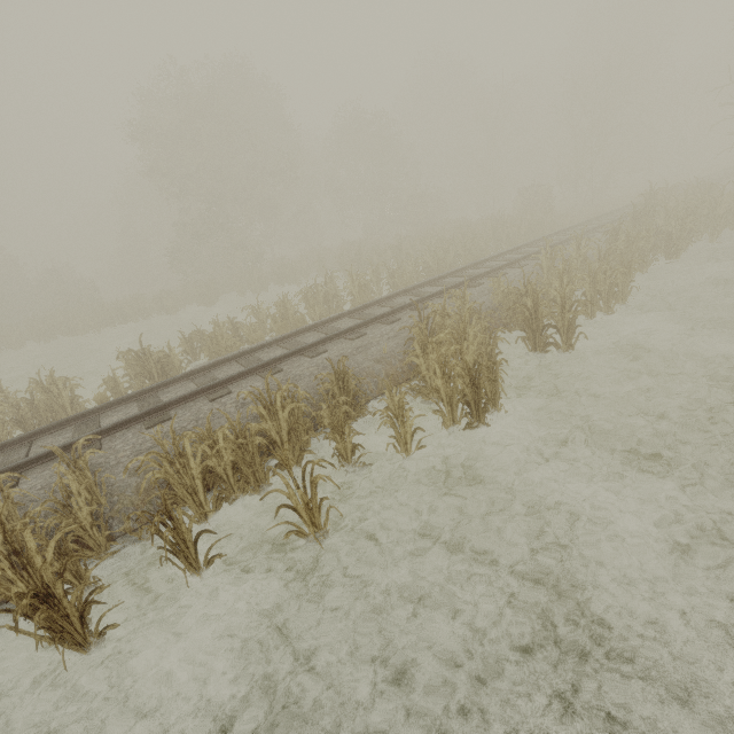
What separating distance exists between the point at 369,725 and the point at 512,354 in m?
7.77

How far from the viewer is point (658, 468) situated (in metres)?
4.98

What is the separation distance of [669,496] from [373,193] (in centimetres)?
3303

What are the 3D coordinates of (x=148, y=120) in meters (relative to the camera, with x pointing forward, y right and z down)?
(25.75, -15.33, -17.26)

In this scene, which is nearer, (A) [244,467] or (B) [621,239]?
(A) [244,467]

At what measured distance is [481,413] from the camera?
19.9 ft

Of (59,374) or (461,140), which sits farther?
(461,140)

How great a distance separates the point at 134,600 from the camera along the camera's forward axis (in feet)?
15.9

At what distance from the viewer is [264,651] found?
12.8 ft

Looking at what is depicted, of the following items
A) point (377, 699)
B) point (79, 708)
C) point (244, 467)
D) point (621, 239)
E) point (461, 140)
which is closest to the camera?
point (377, 699)

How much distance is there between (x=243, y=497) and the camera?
19.1 feet

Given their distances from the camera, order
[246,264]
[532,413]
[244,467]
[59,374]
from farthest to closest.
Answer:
[246,264]
[59,374]
[532,413]
[244,467]

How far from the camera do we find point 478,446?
6.23 meters

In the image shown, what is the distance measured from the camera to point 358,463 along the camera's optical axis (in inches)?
233

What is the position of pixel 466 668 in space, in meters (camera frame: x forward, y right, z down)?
(3.38, 0.91, 2.77)

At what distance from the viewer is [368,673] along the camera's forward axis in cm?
350

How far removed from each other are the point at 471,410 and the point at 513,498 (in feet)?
5.04

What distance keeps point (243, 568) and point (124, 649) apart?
4.77ft

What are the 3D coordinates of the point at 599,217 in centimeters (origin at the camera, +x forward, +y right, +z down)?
(1936, 1225, -789)

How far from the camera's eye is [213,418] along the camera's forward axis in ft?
23.6

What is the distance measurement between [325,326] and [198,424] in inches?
197

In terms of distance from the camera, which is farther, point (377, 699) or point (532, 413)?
point (532, 413)
